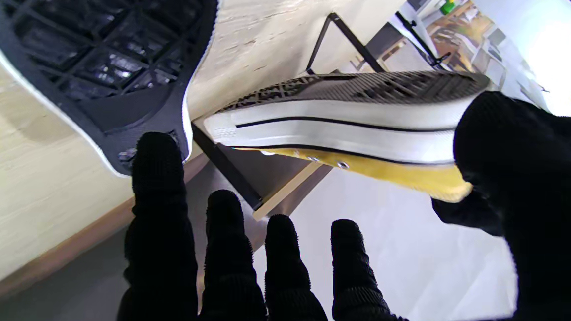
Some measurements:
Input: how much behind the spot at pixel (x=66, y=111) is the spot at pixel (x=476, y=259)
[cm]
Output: 62.4 cm
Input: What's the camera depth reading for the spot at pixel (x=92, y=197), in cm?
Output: 34.2 cm
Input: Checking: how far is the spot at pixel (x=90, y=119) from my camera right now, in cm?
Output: 13.8 cm
